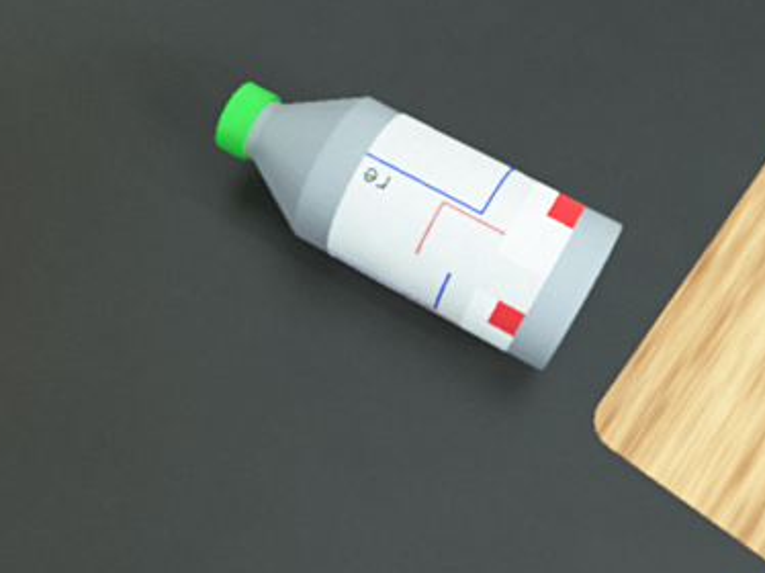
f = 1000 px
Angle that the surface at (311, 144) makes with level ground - 35°
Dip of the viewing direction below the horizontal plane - 66°
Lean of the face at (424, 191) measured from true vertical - 77°
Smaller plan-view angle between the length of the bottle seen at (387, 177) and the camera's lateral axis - 30°
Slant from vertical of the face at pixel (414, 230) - 51°
